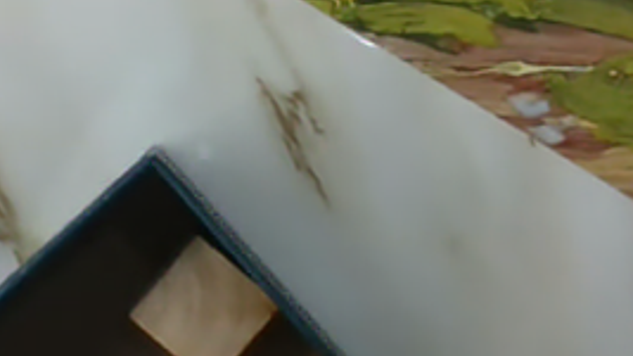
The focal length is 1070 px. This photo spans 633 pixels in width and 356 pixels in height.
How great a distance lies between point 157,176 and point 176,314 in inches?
1.84

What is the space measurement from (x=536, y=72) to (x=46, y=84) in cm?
14.9

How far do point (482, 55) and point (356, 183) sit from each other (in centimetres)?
5.4

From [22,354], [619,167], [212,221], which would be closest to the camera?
[212,221]

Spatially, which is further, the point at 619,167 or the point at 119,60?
the point at 619,167

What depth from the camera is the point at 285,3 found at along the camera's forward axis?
12.83 inches

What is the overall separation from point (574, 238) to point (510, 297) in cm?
2.6

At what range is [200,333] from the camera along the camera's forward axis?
0.295 metres

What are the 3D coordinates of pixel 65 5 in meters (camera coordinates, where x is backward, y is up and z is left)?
(-0.316, 0.052, 0.076)

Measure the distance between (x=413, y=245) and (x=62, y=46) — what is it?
123 mm

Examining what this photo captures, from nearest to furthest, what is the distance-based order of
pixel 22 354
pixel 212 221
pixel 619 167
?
pixel 212 221
pixel 22 354
pixel 619 167

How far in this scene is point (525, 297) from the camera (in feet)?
1.117

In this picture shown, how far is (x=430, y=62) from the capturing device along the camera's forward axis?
33.3 cm

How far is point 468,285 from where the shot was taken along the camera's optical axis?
1.109 feet

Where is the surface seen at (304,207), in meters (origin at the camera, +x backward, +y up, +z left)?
(-0.330, -0.009, 0.004)

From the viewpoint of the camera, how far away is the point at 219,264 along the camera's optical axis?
0.294 meters

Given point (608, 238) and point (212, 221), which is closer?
point (212, 221)

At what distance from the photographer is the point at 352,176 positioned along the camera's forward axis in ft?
1.087

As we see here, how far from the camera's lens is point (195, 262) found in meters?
0.294

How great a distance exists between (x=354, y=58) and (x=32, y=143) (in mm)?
102

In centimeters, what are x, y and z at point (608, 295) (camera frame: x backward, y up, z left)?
(-34.4, -3.5, -8.7)

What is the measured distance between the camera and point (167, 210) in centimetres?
32.1

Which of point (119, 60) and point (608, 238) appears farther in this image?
point (608, 238)
